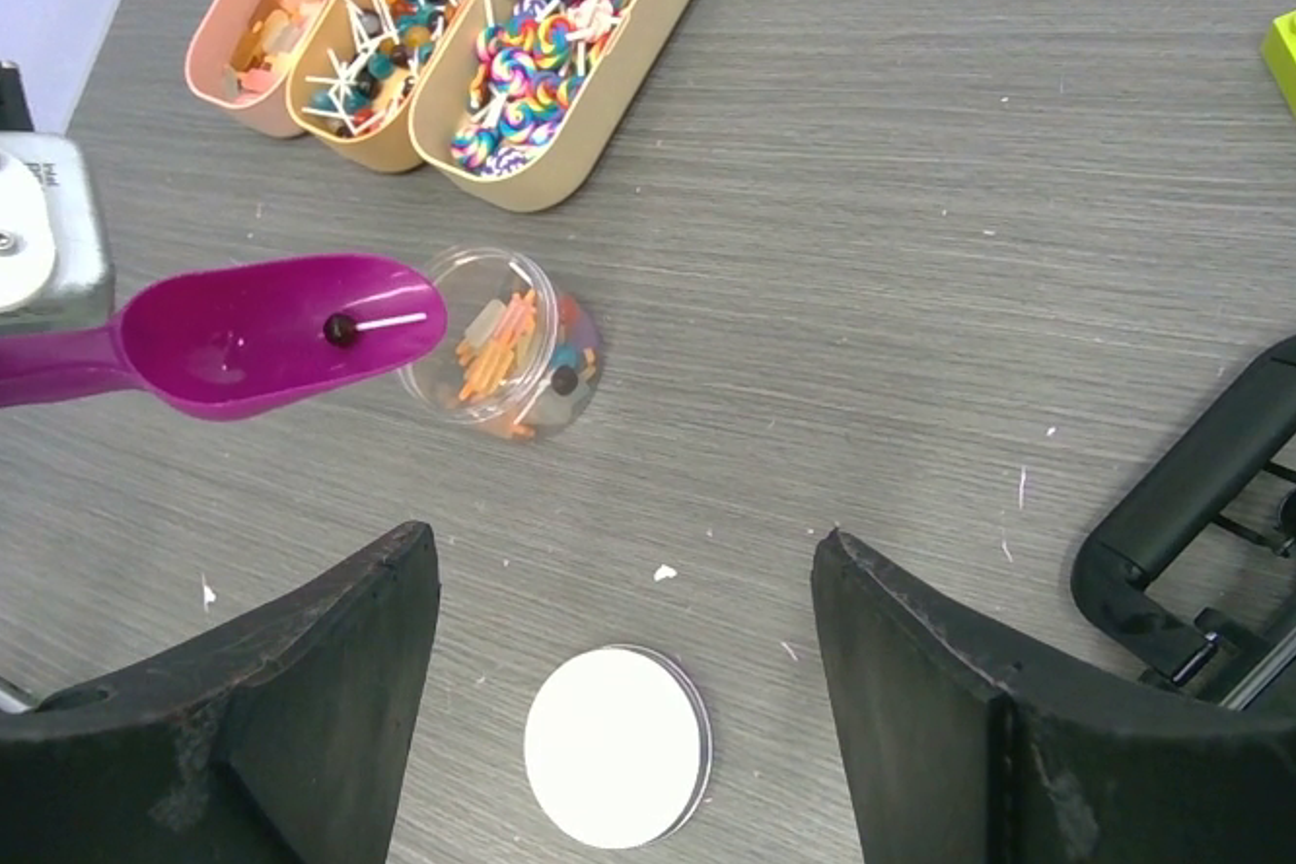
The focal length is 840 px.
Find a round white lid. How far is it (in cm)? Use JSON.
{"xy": [612, 732], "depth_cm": 36.0}
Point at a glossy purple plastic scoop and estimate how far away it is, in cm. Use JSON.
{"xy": [216, 343], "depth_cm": 33.8}
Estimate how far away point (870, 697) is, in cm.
11.2
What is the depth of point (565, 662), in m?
0.387
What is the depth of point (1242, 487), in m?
0.285
